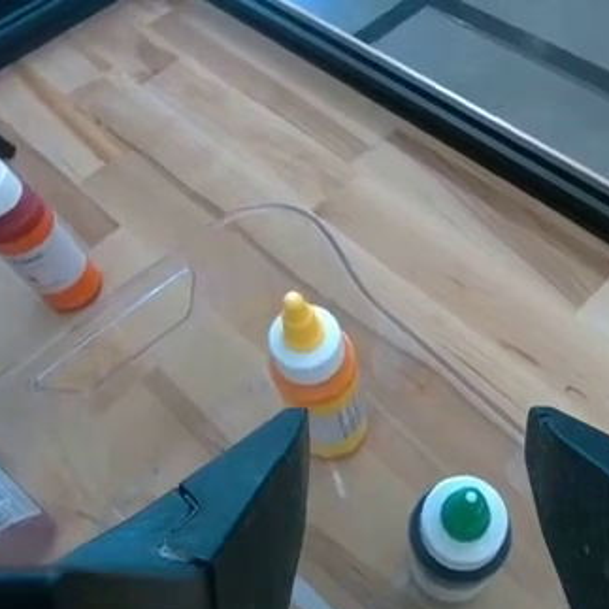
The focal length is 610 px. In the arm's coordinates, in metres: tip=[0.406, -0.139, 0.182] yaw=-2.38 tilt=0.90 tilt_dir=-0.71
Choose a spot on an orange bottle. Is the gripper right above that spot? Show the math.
Orange bottle: pixel (17, 223)
Spot straight below the gripper: (443, 553)
Error right in the image ≈ -0.195 m
Error up in the image ≈ 0.157 m
Image right, in the arm's axes = (cos(yaw), sin(yaw)) = (cos(-2.38), sin(-2.38)) = (-0.724, -0.690)
Image up, in the arm's axes = (-sin(yaw), cos(yaw)) = (0.690, -0.724)
Move = error right × image right + error up × image up = -0.195 × (-0.724, -0.690) + 0.157 × (0.690, -0.724) = (0.250, 0.021) m
Goal = tip + move = (0.406, -0.139) + (0.250, 0.021) = (0.656, -0.118) m
Length of the move = √(0.250² + 0.021²) = 0.251 m
Lined up (within 0.02 m)? 0.251 ≥ 0.02, so no
